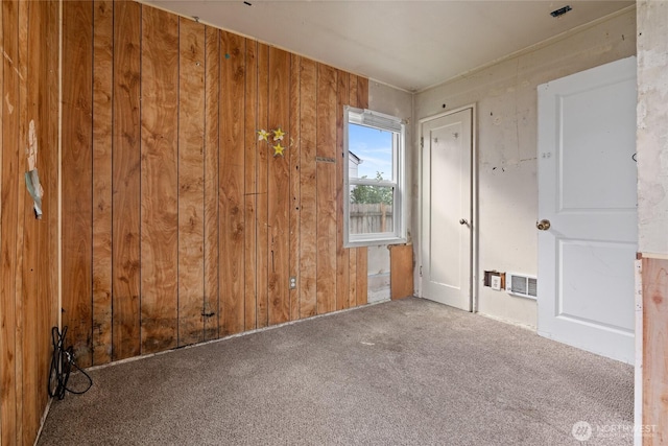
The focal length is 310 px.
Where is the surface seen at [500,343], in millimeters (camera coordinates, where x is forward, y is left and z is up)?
(2373, -1260, -908)

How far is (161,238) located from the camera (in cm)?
220

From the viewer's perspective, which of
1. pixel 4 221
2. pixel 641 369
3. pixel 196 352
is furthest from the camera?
pixel 196 352

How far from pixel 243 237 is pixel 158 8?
5.56 ft

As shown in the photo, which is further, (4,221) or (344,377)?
(344,377)

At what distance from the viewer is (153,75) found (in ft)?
7.06

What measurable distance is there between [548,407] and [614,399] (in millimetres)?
394

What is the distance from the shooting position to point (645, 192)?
50.0 inches

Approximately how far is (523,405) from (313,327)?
1.58m

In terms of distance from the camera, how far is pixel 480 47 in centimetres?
265

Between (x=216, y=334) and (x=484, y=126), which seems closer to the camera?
(x=216, y=334)

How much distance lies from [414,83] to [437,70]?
1.12 ft

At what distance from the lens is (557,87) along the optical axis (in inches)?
93.9

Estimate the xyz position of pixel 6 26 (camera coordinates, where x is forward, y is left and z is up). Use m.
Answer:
(1.01, 1.06, 0.63)

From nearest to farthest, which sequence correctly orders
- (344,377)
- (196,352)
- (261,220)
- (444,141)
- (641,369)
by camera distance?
(641,369), (344,377), (196,352), (261,220), (444,141)

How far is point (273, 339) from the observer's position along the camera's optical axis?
2.43 m

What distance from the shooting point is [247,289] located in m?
2.57

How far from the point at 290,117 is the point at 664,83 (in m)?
2.30

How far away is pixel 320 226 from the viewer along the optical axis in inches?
116

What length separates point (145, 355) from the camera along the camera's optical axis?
2137 mm

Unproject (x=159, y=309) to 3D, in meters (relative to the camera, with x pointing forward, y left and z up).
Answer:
(2.19, 1.22, -0.61)

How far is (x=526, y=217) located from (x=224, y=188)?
252cm

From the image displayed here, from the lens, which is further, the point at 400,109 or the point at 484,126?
the point at 400,109
